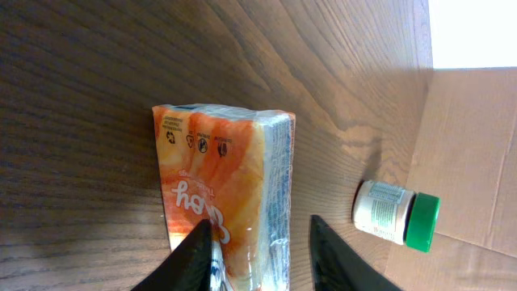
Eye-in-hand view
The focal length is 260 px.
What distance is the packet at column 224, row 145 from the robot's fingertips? The packet at column 224, row 145 is 4.0 cm away.
